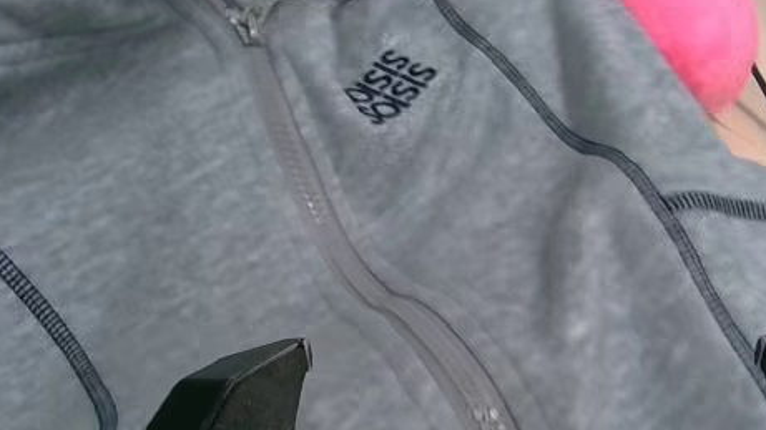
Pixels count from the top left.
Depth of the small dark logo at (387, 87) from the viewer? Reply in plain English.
Its depth is about 0.247 metres.
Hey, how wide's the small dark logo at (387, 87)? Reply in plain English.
Around 0.030 metres across.
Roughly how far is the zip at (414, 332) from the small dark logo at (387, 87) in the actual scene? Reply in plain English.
Somewhere around 0.106 metres.
